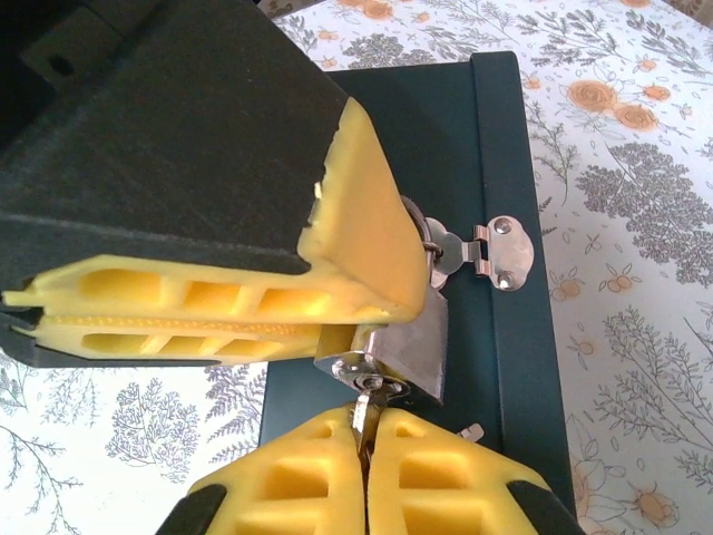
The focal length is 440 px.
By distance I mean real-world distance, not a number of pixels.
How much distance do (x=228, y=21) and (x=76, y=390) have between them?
0.996ft

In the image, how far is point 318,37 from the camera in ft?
1.50

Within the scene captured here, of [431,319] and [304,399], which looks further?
[304,399]

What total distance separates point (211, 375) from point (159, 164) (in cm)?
26.1

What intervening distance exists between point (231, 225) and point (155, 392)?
0.901 feet

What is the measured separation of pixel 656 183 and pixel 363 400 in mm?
348

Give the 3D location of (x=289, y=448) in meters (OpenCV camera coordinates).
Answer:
(-0.012, 0.031, 0.074)

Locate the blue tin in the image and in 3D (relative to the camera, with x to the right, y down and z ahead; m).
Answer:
(446,146), at (0.029, -0.040, 0.146)

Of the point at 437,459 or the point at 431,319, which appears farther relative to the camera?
the point at 431,319

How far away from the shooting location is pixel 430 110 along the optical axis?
0.499ft

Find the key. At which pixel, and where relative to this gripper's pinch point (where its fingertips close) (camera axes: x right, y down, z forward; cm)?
[368, 404], offset (0.1, -0.8, -0.5)

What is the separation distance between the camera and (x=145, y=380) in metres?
0.29

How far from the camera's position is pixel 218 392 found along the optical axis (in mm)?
281

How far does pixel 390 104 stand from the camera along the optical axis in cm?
15.6

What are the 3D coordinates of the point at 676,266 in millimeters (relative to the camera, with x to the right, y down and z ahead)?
(220, 0, 299)

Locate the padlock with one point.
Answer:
(418, 340)

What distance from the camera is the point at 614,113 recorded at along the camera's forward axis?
372 mm

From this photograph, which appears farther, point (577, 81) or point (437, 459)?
point (577, 81)

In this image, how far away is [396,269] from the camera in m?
0.08

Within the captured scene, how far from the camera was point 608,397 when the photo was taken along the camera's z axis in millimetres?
261
